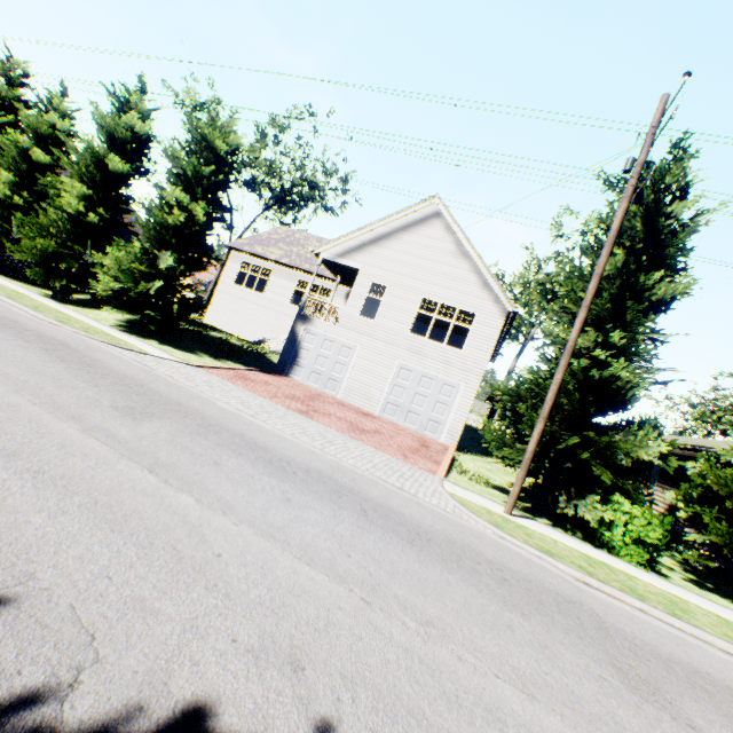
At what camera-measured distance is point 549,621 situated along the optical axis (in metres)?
4.72

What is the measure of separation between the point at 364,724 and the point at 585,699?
2506 mm

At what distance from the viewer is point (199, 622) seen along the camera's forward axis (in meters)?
2.62

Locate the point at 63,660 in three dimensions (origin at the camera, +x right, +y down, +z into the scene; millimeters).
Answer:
(-1677, 1627, 2029)

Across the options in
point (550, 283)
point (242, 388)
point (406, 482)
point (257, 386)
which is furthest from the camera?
point (550, 283)

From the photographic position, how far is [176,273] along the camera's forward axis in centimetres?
1628

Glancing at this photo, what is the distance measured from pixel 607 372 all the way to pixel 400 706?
10.2 metres

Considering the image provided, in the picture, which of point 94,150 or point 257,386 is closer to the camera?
point 257,386

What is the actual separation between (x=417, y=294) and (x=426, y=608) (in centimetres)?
1577

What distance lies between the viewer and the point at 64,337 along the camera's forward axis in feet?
33.4

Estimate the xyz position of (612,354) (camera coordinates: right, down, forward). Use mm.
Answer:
(7352, -360, 10969)

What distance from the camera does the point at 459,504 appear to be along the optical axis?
8570 mm

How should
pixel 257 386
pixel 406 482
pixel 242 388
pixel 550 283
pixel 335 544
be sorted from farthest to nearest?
pixel 550 283
pixel 257 386
pixel 242 388
pixel 406 482
pixel 335 544

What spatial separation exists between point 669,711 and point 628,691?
0.40m

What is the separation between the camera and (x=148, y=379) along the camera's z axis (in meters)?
9.09

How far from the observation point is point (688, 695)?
4.27 m

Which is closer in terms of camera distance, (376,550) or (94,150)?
(376,550)

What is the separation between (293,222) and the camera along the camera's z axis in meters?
40.8

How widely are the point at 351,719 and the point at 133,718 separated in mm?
1270

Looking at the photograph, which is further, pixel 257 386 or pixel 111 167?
pixel 111 167

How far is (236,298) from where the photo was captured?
2711cm

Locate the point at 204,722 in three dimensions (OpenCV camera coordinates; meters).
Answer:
(-0.88, 1.94, 2.00)

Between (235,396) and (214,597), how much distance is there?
338 inches
